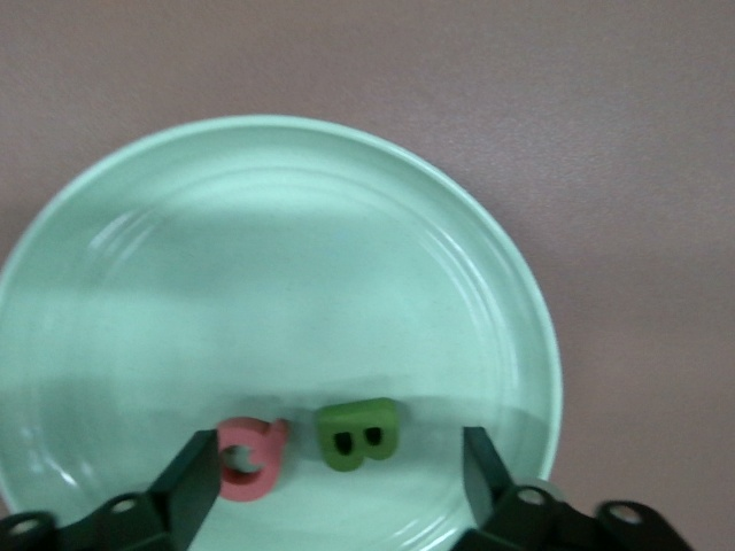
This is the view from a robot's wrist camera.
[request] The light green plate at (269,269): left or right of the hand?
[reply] Left
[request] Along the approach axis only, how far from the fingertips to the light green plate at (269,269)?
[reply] 0.010 metres
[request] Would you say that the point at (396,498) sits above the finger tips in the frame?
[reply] No
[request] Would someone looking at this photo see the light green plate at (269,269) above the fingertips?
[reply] Yes
